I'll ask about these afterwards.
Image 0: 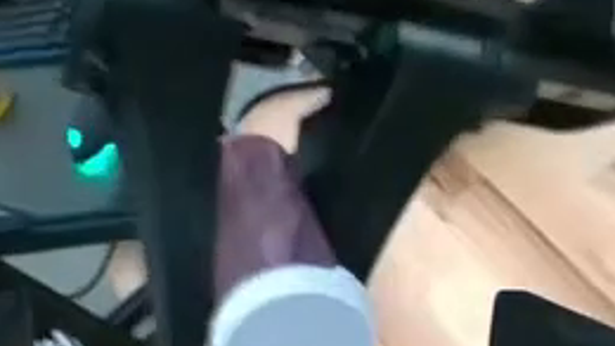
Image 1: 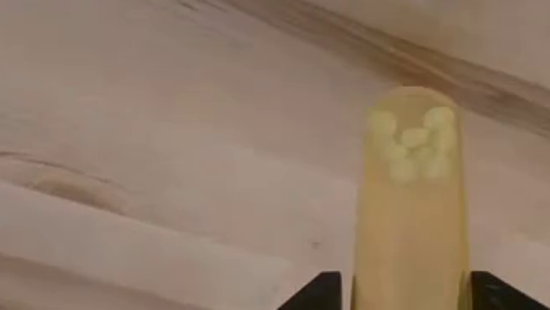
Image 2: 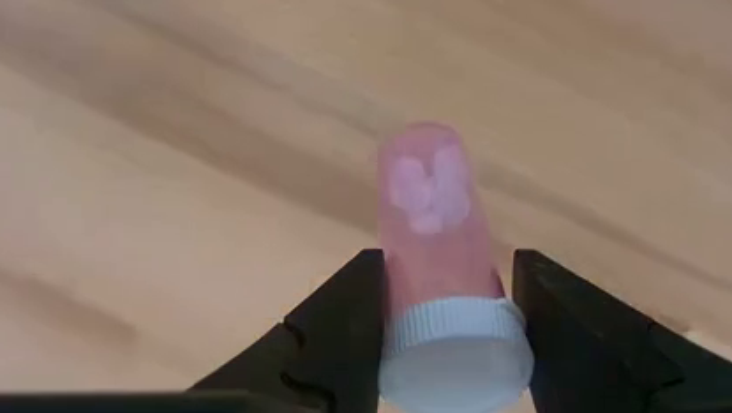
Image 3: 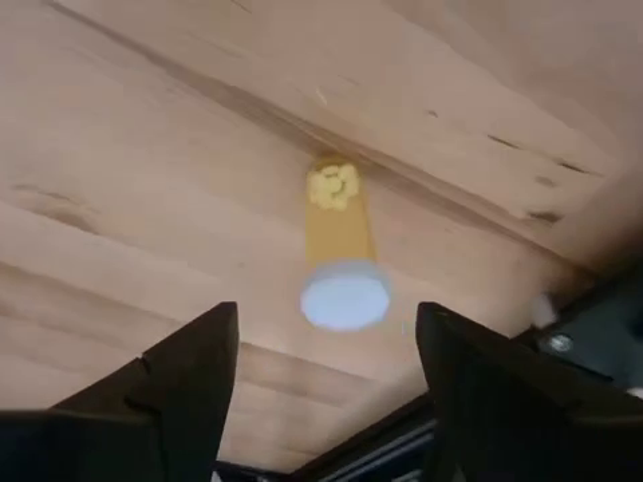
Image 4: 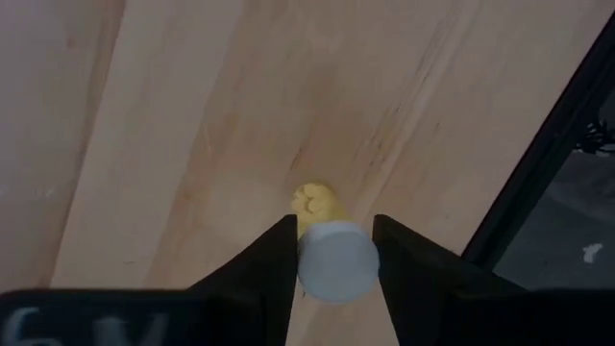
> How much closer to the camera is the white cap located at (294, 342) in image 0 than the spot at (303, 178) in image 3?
47 mm
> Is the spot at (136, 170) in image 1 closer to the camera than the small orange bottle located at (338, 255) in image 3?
no
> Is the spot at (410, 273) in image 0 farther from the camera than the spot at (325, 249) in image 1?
yes
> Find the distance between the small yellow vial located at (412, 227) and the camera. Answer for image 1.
about 95 mm
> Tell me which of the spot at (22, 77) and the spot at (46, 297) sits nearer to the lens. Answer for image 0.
the spot at (46, 297)
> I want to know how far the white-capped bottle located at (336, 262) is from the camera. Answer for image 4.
about 97 mm
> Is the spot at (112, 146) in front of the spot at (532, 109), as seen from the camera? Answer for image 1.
no
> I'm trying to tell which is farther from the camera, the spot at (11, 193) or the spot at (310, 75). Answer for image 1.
the spot at (11, 193)
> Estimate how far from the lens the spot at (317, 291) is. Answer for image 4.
about 99 mm
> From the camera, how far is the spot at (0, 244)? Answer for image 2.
about 325 mm
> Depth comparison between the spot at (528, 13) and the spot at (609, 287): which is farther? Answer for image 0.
the spot at (609, 287)
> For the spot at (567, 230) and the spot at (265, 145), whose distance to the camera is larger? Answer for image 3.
the spot at (567, 230)
